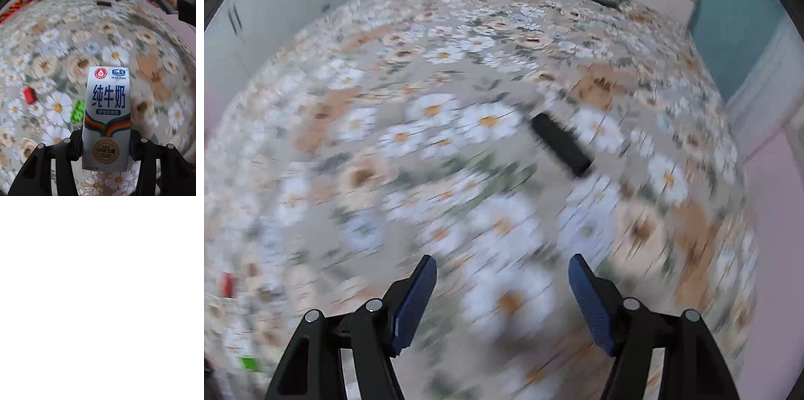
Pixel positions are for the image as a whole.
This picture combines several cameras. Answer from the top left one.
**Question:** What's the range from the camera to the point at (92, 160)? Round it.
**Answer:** Looks like 8 centimetres.

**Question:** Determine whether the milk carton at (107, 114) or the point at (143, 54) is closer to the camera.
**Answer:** Should be the milk carton at (107, 114).

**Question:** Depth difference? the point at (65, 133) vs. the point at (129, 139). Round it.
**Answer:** My estimate is 10 centimetres.

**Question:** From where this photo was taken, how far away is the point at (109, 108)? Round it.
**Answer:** It's roughly 9 centimetres from the lens.

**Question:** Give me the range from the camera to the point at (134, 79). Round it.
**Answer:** That's 21 centimetres.

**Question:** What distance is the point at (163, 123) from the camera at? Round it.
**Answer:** I'd estimate 18 centimetres.

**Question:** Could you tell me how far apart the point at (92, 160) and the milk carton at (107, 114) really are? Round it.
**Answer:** About 5 centimetres, straight-line.

